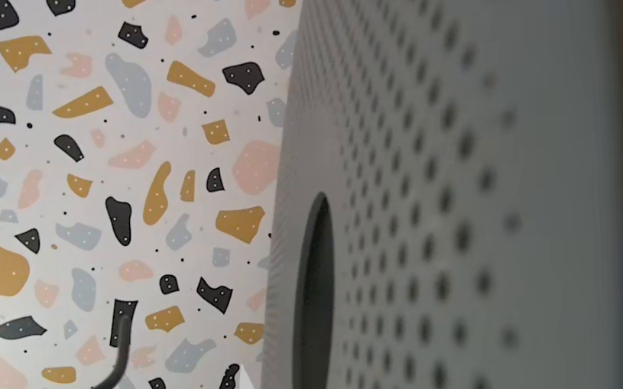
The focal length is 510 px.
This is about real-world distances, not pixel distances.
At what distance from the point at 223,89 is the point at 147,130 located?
9.1 cm

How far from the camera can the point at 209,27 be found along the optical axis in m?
0.572

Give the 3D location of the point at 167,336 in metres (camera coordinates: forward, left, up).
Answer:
(0.590, 0.164, -0.155)

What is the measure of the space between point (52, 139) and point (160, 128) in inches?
4.25

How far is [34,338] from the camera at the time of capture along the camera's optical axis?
565 mm

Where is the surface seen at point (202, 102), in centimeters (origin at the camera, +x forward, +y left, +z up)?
(57.7, 11.7, 9.0)

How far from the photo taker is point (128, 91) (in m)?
0.563

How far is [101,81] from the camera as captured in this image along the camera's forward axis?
558 mm

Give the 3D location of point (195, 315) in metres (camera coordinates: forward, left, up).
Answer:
(0.593, 0.133, -0.132)

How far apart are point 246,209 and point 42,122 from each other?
221 mm

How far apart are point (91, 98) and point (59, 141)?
0.054m

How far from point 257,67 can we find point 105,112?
6.51 inches

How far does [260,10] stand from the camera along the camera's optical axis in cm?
58.0

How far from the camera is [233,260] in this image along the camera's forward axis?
0.595 meters

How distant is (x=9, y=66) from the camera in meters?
0.543

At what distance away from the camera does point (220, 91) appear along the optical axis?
1.899 ft

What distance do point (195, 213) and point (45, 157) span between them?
6.22 inches

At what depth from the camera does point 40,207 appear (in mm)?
558
